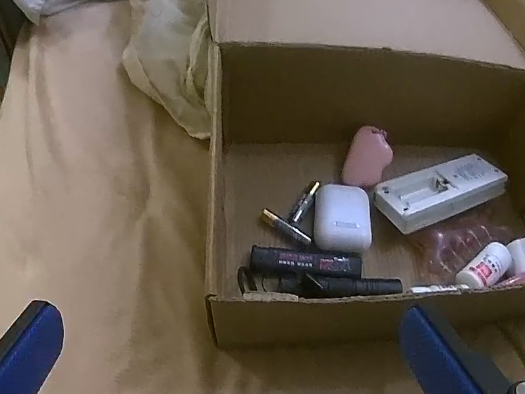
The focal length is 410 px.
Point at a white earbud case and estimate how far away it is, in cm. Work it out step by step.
Position in the image: (342, 216)
Opposite edges: (313, 216), (371, 220)
Size in the image = √((371 - 313)² + (220 - 216)²) = 58 px
Real size ≈ 4.3 cm
Depth = focal length × real size / size in the image = 410 × 4.3 / 58 = 30.4 cm
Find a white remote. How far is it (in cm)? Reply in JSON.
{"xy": [438, 192], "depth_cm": 28.9}
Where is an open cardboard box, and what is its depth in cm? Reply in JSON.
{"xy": [303, 317], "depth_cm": 19.5}
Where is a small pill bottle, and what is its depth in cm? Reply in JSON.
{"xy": [487, 265], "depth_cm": 25.0}
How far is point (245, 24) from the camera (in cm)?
28.4
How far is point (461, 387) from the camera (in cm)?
7.0
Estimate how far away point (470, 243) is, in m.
0.28
